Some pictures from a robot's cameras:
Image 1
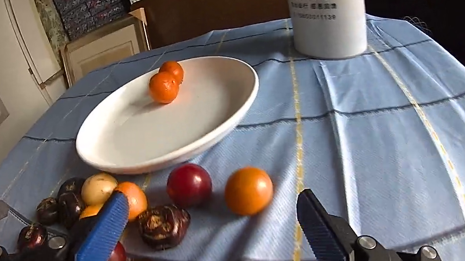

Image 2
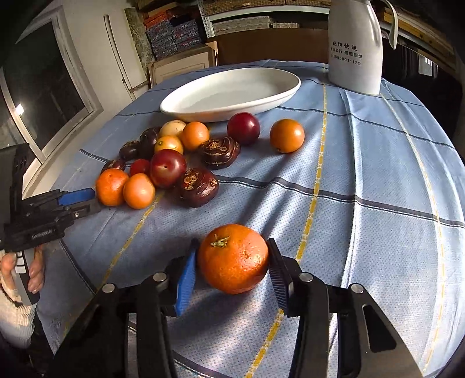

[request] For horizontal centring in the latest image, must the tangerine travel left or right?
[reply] Right
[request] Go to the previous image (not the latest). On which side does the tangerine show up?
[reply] Left
